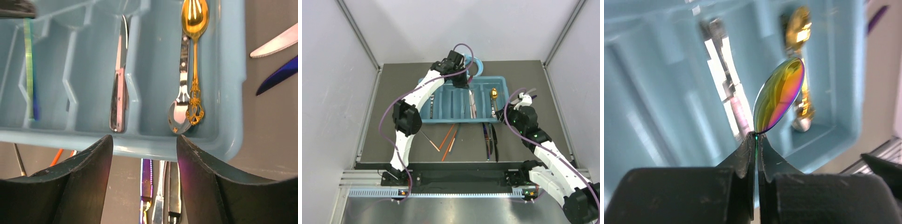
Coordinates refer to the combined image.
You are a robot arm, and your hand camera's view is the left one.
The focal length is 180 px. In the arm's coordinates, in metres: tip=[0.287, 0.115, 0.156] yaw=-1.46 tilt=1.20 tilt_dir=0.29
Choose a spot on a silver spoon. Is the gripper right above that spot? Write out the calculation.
Silver spoon: at (179, 117)
Where the gripper would land: (165, 145)
Error right in the picture ≈ 0.000 m
Error up in the picture ≈ 0.047 m
Picture right, in the arm's axes = (cos(yaw), sin(yaw)) = (cos(-1.46), sin(-1.46)) = (0.111, -0.994)
Picture up, in the arm's axes = (-sin(yaw), cos(yaw)) = (0.994, 0.111)
Move = error right × picture right + error up × picture up = 0.000 × (0.111, -0.994) + 0.047 × (0.994, 0.111) = (0.047, 0.005) m
New position = tip + move = (0.287, 0.115) + (0.047, 0.005) = (0.334, 0.120) m
Length of the move = √(0.047² + 0.005²) = 0.047 m
Lined up (within 0.02 m)? 0.047 ≥ 0.02, so no
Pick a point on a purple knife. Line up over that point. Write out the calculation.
Purple knife: at (146, 177)
Where the gripper would land: (165, 145)
Error right in the picture ≈ -0.064 m
Error up in the picture ≈ -0.038 m
Picture right, in the arm's axes = (cos(yaw), sin(yaw)) = (cos(-1.46), sin(-1.46)) = (0.111, -0.994)
Picture up, in the arm's axes = (-sin(yaw), cos(yaw)) = (0.994, 0.111)
Move = error right × picture right + error up × picture up = -0.064 × (0.111, -0.994) + (-0.038) × (0.994, 0.111) = (-0.045, 0.059) m
New position = tip + move = (0.287, 0.115) + (-0.045, 0.059) = (0.242, 0.174) m
Length of the move = √((-0.045)² + 0.059²) = 0.074 m
Lined up already (within 0.02 m)? 0.074 ≥ 0.02, so no
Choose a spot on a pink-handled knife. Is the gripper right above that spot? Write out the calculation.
Pink-handled knife: at (119, 93)
Where the gripper would land: (165, 145)
Error right in the picture ≈ -0.109 m
Error up in the picture ≈ 0.105 m
Picture right, in the arm's axes = (cos(yaw), sin(yaw)) = (cos(-1.46), sin(-1.46)) = (0.111, -0.994)
Picture up, in the arm's axes = (-sin(yaw), cos(yaw)) = (0.994, 0.111)
Move = error right × picture right + error up × picture up = -0.109 × (0.111, -0.994) + 0.105 × (0.994, 0.111) = (0.092, 0.120) m
New position = tip + move = (0.287, 0.115) + (0.092, 0.120) = (0.379, 0.235) m
Length of the move = √(0.092² + 0.120²) = 0.151 m
Lined up (within 0.02 m)? 0.151 ≥ 0.02, so no
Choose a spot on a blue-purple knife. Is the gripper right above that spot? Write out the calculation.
Blue-purple knife: at (277, 74)
Where the gripper would land: (165, 145)
Error right in the picture ≈ 0.133 m
Error up in the picture ≈ 0.097 m
Picture right, in the arm's axes = (cos(yaw), sin(yaw)) = (cos(-1.46), sin(-1.46)) = (0.111, -0.994)
Picture up, in the arm's axes = (-sin(yaw), cos(yaw)) = (0.994, 0.111)
Move = error right × picture right + error up × picture up = 0.133 × (0.111, -0.994) + 0.097 × (0.994, 0.111) = (0.111, -0.121) m
New position = tip + move = (0.287, 0.115) + (0.111, -0.121) = (0.398, -0.006) m
Length of the move = √(0.111² + (-0.121)²) = 0.164 m
Lined up (within 0.02 m)? 0.164 ≥ 0.02, so no
